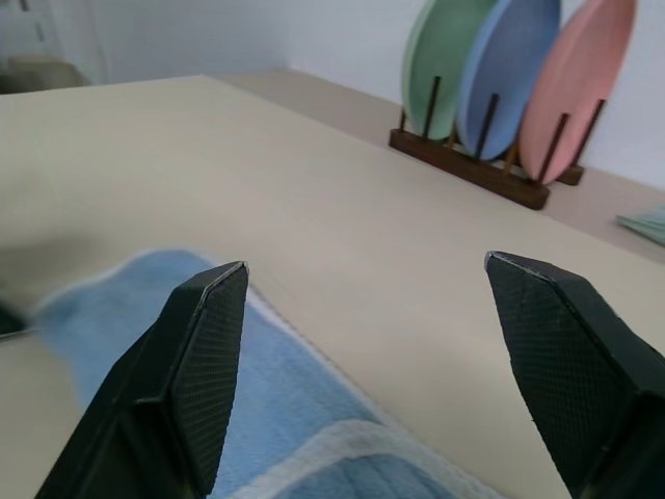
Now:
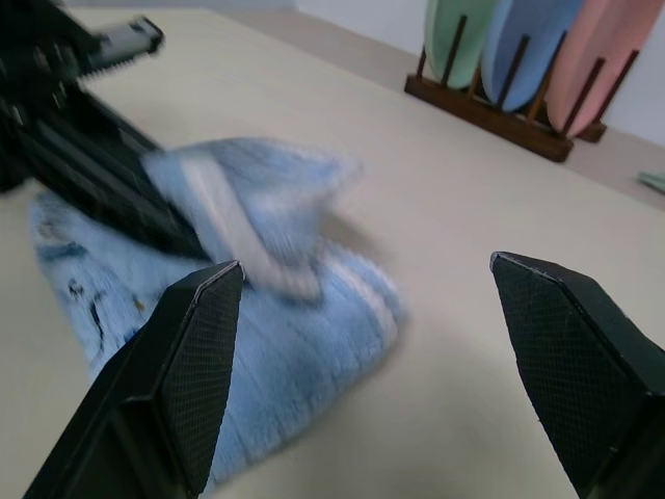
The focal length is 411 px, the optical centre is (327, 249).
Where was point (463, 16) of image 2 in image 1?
[437, 77]
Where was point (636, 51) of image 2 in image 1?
[603, 100]
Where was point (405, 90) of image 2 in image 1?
[389, 145]
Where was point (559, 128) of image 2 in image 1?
[534, 176]
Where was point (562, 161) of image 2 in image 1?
[540, 209]
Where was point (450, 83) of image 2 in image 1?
[430, 136]
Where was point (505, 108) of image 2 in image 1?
[483, 158]
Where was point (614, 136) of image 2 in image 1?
[593, 178]
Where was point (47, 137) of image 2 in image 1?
moved
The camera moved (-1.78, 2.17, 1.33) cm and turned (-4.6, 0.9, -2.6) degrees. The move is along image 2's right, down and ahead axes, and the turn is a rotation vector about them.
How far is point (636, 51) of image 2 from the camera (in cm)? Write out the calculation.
In image 1: (603, 100)
Lens distortion: small
Without the rotation = (603, 100) rotated by (4.6, -0.9, 2.6) degrees = (610, 76)
Disparity in x = 610 - 636 = -26 px
Pixels from centre = 610 - 327 = 283 px
Depth = (focal length * move right - pixels from centre * move ahead) / disparity = (411 * (-1.78) - 283 * 1.33) / (-26) = (-731.58 - 376.39) / (-26) = -1107.97 / (-26) = 42.6 cm
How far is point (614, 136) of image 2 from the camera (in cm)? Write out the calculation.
In image 1: (593, 178)
Lens distortion: small
Without the rotation = (593, 178) rotated by (4.6, -0.9, 2.6) degrees = (592, 157)
Disparity in x = 592 - 614 = -22 px
Pixels from centre = 592 - 327 = 265 px
Depth = (focal length * move right - pixels from centre * move ahead) / disparity = (411 * (-1.78) - 265 * 1.33) / (-22) = (-731.58 - 352.45) / (-22) = -1084.03 / (-22) = 49.3 cm
